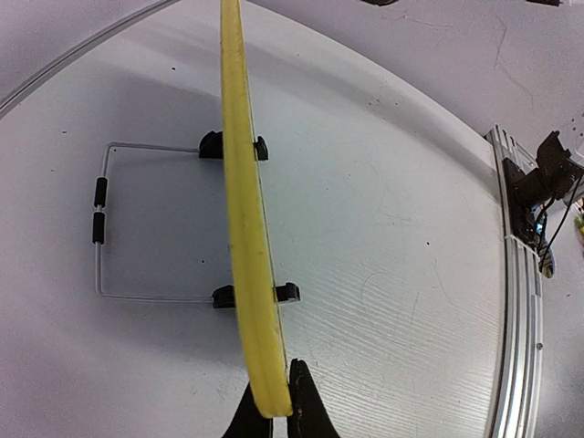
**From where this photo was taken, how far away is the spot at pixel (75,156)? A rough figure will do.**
The depth is 27 cm.

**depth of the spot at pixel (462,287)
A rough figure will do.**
It's 34 cm away.

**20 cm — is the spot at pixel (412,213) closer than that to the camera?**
no

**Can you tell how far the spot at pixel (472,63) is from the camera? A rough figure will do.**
Close to 50 cm.

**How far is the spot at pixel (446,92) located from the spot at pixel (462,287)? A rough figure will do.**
Around 44 cm, point to point.

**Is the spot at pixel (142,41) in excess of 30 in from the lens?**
no

